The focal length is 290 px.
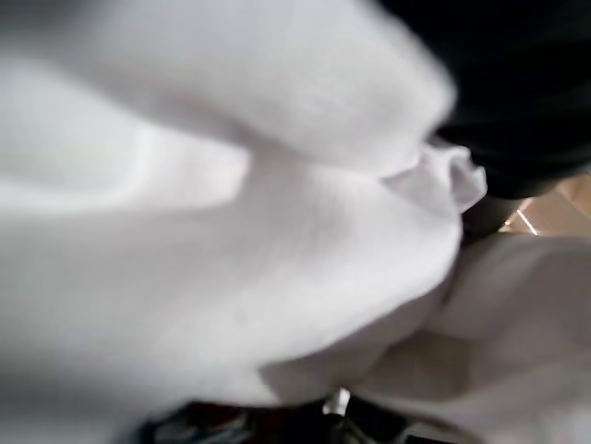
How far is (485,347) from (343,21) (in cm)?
8.5

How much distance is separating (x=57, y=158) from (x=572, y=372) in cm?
13.8

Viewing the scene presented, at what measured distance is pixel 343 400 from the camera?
0.086 metres

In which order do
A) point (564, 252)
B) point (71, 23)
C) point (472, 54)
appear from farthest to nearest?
point (564, 252), point (472, 54), point (71, 23)

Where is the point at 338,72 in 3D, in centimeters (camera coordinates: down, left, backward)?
(-3.1, -0.7, -5.5)

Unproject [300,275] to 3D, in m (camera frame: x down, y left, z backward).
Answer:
(0.008, 0.000, -0.063)

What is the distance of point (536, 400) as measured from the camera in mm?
71

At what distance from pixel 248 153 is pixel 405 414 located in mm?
78

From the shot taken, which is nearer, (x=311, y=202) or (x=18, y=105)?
(x=18, y=105)

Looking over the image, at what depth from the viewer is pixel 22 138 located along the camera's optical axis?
0.043m

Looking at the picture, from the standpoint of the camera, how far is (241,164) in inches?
2.47

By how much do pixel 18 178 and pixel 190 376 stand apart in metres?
0.045

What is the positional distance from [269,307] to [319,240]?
1.8cm

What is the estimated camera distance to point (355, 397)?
0.086m

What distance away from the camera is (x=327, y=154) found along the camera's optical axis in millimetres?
66

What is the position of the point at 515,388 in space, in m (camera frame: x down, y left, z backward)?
(0.037, -0.053, -0.072)

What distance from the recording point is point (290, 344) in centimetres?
6.4

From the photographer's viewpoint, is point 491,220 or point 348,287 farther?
point 491,220

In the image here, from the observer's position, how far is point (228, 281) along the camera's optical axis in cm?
5.8

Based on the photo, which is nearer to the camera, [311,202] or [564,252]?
[311,202]

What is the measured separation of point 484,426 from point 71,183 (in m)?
0.105

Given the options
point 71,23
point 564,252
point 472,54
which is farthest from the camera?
point 564,252

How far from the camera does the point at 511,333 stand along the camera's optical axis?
0.256ft
